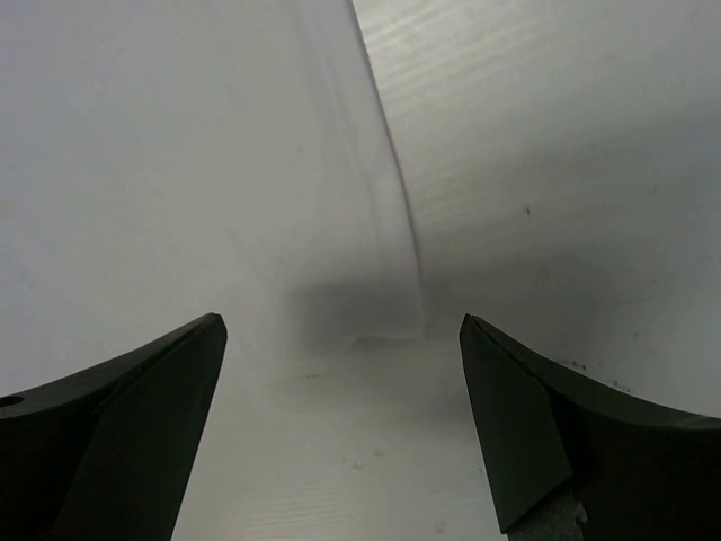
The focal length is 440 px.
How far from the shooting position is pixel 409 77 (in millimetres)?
157

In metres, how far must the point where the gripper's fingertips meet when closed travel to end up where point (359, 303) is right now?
0.05

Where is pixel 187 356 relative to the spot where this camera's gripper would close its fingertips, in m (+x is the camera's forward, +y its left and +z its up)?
(-0.031, 0.040, -0.005)

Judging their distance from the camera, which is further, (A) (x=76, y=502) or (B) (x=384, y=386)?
(B) (x=384, y=386)

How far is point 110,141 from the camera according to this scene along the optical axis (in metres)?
0.20

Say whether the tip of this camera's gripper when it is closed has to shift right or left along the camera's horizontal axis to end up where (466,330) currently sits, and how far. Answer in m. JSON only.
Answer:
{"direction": "right", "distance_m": 0.042}

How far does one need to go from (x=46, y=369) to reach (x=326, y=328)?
0.19 meters

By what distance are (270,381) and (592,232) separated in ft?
0.53

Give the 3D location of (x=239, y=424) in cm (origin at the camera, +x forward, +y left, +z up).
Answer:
(23.9, 6.6, -8.0)

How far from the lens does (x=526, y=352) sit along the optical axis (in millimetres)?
109

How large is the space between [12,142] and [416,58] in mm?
195

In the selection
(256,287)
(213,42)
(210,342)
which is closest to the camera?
(210,342)

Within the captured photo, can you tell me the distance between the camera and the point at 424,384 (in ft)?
0.66

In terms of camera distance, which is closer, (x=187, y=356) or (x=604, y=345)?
(x=187, y=356)

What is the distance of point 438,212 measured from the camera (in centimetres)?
17.2

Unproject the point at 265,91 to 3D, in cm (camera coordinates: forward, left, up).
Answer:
(17.1, 3.7, 7.2)

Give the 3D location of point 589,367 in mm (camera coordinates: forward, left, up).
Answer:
(178, -93, -37)

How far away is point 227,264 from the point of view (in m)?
0.20

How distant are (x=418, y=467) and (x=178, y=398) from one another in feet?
0.47

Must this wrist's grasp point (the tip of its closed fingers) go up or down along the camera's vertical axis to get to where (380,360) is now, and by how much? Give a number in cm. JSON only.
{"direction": "down", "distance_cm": 2.1}

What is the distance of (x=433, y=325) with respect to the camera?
0.620 feet

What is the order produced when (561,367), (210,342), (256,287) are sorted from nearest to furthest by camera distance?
(561,367)
(210,342)
(256,287)

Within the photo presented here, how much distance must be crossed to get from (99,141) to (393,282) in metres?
0.15

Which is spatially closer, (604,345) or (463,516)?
(604,345)

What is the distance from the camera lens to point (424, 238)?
0.18m

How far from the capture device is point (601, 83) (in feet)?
0.47
